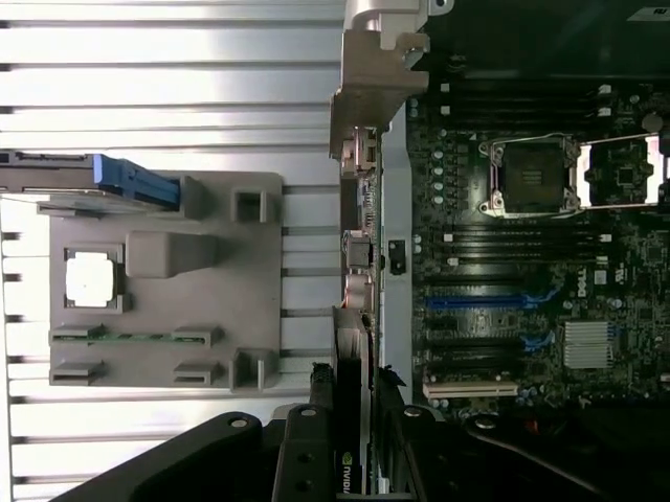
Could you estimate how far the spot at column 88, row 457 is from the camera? 39.7 cm
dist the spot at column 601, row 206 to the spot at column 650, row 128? 8.5 cm
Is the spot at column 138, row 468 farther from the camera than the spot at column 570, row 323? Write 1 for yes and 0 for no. 0
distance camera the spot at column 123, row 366 38.8 cm
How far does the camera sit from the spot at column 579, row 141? 38.2 cm
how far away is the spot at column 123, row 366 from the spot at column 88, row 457 10.0 cm
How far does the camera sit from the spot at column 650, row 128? 38.1 cm
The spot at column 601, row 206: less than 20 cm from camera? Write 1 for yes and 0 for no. 0
